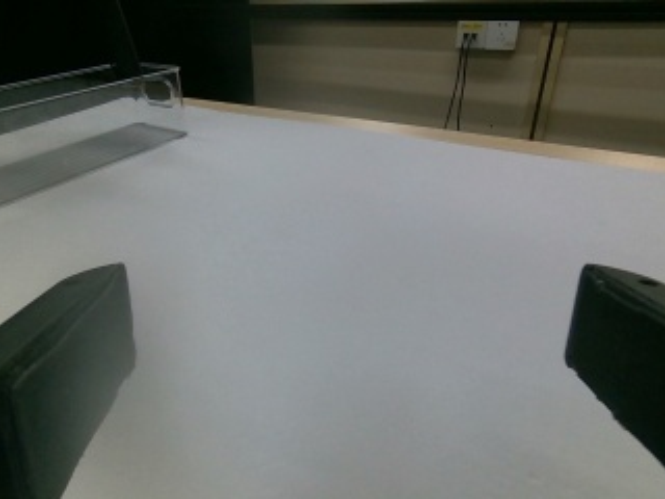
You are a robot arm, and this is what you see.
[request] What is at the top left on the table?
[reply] It is a clear plastic tray.
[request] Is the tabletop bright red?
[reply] No, it's white.
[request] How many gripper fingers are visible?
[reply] Two gripper fingers are visible.
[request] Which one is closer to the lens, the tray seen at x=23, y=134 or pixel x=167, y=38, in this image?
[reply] tray seen at x=23, y=134
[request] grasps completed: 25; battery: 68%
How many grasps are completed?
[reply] 25 grasps are completed.
